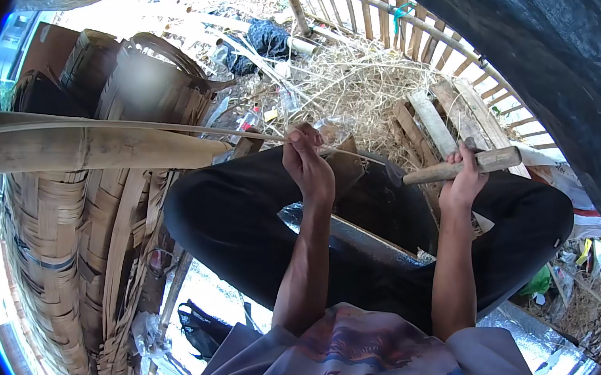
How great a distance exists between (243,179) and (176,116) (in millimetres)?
291

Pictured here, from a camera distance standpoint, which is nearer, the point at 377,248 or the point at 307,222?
the point at 307,222

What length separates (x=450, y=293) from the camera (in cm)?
31.7

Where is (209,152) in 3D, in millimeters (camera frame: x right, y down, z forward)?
(-238, -89, 595)

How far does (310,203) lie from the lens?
13.52 inches

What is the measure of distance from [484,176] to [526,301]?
1174 millimetres

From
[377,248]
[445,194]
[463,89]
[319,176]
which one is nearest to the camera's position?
[319,176]

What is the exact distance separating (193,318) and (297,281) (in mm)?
610

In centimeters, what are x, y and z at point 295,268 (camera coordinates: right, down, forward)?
(-1.0, 11.9, 34.5)

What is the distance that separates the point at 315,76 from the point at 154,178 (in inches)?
36.89

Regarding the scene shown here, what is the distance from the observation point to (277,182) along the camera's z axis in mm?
507

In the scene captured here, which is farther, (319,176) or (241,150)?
(241,150)

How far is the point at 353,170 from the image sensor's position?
702 millimetres

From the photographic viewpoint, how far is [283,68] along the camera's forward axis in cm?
122.7

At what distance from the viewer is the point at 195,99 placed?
1.817 ft

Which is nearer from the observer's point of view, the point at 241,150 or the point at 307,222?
the point at 307,222

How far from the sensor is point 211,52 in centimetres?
131.4

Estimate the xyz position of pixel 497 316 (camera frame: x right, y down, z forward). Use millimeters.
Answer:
(531, 367, 437)

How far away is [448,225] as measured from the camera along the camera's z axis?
342 mm

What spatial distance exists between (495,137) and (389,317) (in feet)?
2.63

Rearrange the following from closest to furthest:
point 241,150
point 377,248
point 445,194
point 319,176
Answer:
1. point 319,176
2. point 445,194
3. point 377,248
4. point 241,150

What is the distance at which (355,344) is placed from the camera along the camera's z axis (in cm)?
24.9

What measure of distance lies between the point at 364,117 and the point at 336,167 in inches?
16.03
